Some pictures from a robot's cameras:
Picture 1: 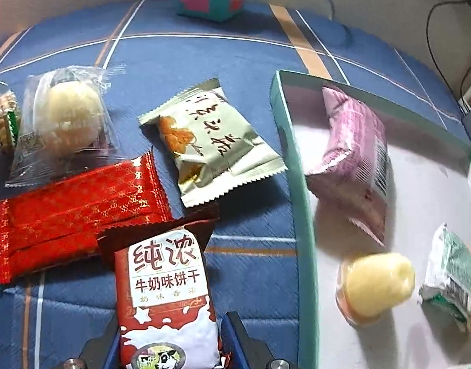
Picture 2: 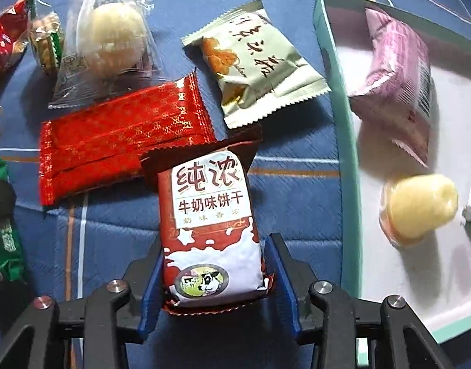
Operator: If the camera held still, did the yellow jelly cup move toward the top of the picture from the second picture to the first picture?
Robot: no
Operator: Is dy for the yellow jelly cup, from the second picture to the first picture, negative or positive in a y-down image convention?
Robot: positive
